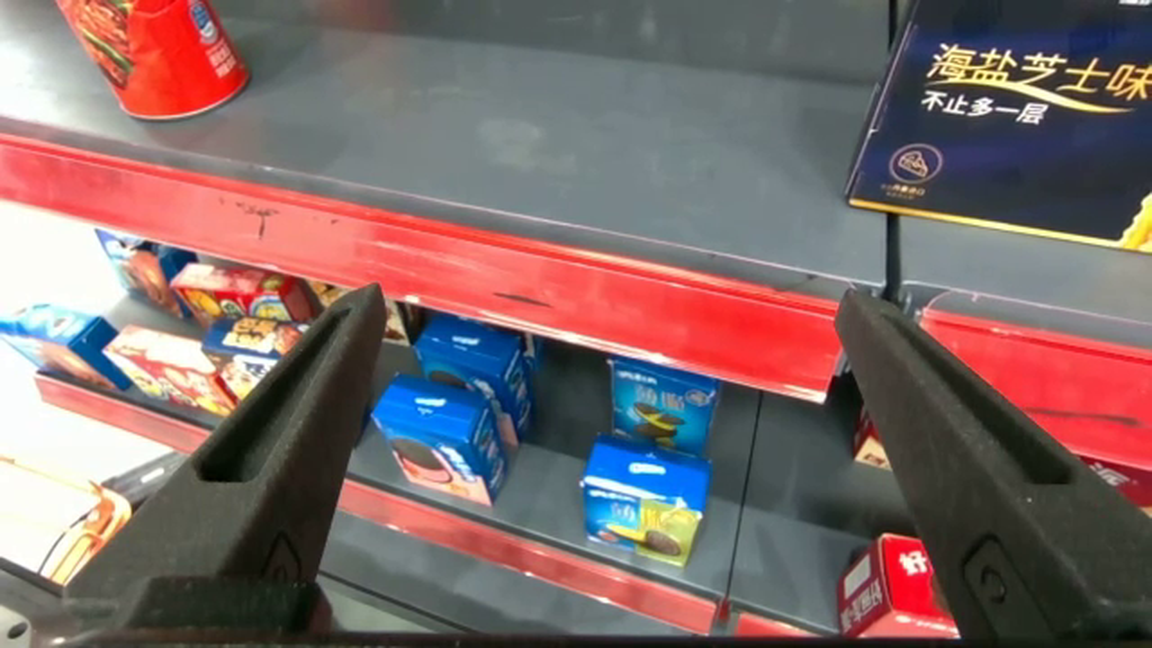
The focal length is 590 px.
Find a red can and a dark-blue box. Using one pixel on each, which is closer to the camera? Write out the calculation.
Red can: pixel (157, 44), depth ≈ 29.4 cm
Dark-blue box: pixel (645, 483), depth ≈ 49.5 cm
Comparison: 29.4 < 49.5
Answer: red can
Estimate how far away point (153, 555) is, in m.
0.064
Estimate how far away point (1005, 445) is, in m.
0.083
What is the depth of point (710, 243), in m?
0.249
